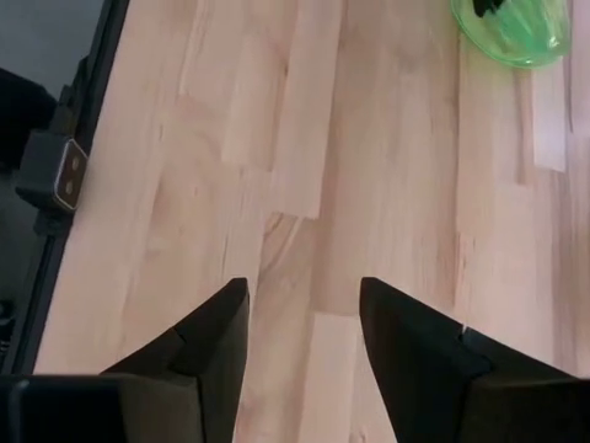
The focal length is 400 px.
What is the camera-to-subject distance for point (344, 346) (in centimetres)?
34.1

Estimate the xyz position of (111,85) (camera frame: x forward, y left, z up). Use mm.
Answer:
(326, 156, 115)

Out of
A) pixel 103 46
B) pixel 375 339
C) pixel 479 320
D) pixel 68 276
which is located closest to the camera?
pixel 375 339

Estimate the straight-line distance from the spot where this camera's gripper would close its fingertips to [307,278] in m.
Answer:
0.23

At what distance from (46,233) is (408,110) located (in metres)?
0.35

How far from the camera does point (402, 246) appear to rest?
37.4 centimetres

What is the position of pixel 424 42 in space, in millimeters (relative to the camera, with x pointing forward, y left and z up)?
(431, -138, 191)

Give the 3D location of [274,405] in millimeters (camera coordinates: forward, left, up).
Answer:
(315, 17, -147)

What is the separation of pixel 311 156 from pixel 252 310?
14.7 centimetres

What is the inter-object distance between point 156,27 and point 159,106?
0.253ft

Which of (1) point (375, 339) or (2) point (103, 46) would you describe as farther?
(2) point (103, 46)

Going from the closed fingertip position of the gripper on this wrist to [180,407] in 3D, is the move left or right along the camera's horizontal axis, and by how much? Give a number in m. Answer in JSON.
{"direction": "left", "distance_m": 0.018}

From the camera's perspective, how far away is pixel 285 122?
365mm

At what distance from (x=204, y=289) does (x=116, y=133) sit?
14.8 centimetres

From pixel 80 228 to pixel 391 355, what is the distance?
0.28 m

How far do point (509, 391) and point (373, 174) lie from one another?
13.26 inches

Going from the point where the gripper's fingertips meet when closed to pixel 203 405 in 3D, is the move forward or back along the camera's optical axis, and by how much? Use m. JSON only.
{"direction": "back", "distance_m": 0.050}

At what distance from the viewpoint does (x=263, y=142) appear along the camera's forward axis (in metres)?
0.35

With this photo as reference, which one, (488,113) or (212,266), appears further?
(488,113)

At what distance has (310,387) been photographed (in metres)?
0.33

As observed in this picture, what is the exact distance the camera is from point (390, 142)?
392 millimetres

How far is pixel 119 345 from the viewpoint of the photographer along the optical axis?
290mm

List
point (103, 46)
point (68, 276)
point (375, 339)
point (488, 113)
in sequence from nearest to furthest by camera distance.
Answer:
point (375, 339), point (68, 276), point (103, 46), point (488, 113)

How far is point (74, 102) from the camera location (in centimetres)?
30.6

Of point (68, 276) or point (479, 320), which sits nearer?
point (68, 276)

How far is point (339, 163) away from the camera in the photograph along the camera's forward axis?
37.2 cm

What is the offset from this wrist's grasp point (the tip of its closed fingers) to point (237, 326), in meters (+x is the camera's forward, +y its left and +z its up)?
(-0.025, 0.016, -0.004)
